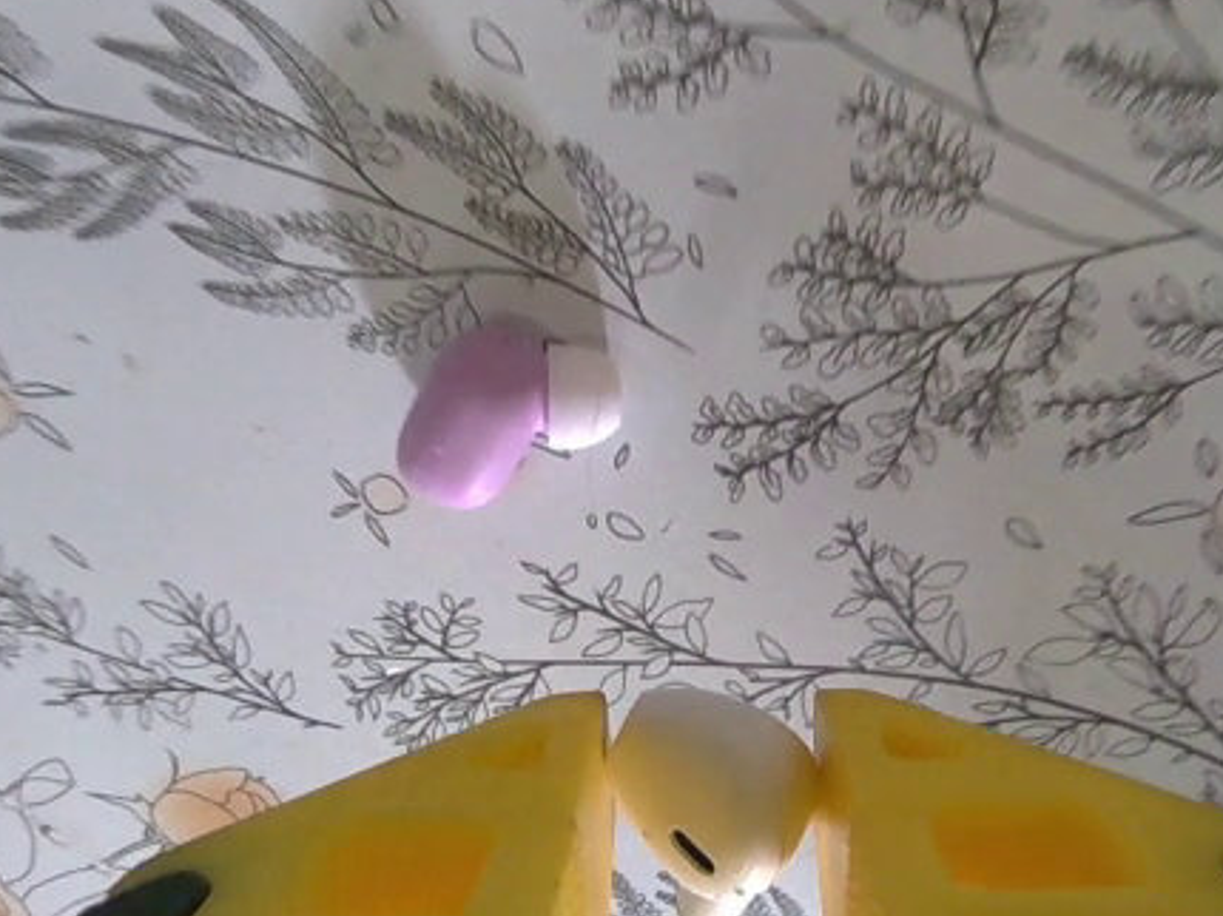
Q1. Rebuilding this photo as paper cutout layers, should the pale bud located at (698, 766) be placed behind the lilac bud located at (473, 419)?
A1. No

Q2. Is `depth(the pale bud located at (698, 766)) - depth(the lilac bud located at (473, 419))` negative or positive?
A2. Negative

Q3. If the box drawn around the pale bud located at (698, 766) is expanded until it covers the lilac bud located at (473, 419) too, which vertical edge of the box stays where it was, the left or right one?
A3. Right

Q4. Does moving the pale bud located at (698, 766) a short way to the left in the image take it farther from the lilac bud located at (473, 419)?
A4. No

